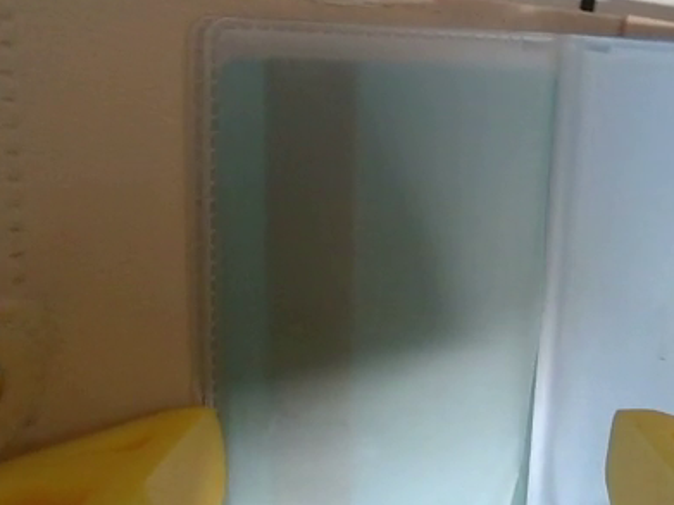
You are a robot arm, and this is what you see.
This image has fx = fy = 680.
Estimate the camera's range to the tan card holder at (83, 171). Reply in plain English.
From where the picture was taken, the tan card holder at (83, 171) is about 8.2 centimetres away.
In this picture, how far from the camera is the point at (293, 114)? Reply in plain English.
From the viewpoint of this photo, the point at (293, 114) is 9.0 centimetres away.
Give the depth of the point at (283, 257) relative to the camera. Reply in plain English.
Along the camera's viewing axis, the point at (283, 257) is 9.4 centimetres out.
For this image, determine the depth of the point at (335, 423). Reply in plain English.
From the viewpoint of this photo, the point at (335, 423) is 10.4 centimetres away.
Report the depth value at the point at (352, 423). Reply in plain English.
From the viewpoint of this photo, the point at (352, 423) is 10.5 centimetres away.
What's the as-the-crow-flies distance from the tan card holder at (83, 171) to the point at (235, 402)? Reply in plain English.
The segment joining the tan card holder at (83, 171) and the point at (235, 402) has a length of 3.7 centimetres.
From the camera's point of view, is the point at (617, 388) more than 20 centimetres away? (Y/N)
N
